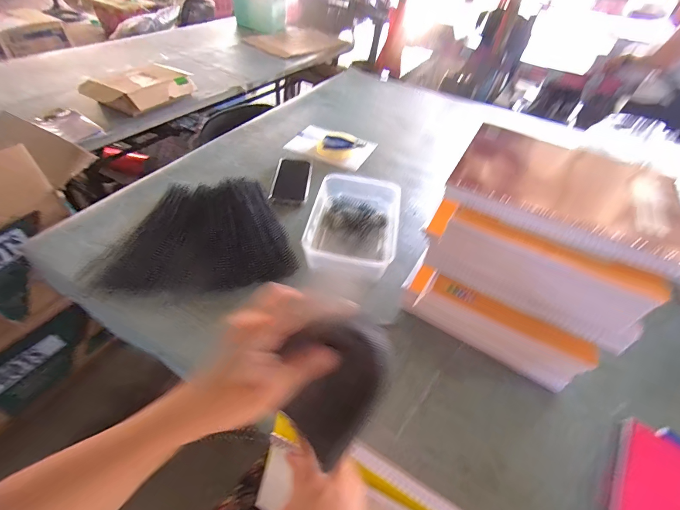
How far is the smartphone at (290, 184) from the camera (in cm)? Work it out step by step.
Edge pixels: (298, 159), (285, 205)
True size parallel to the image plane ~ 11.0 cm
Apparent size = sqrt((298 - 285)**2 + (205 - 159)**2) = 48 px
Focal length ~ 330 px
Distance from the camera = focal length * true size / apparent size = 330 * 11.0 / 48 = 75.6 cm
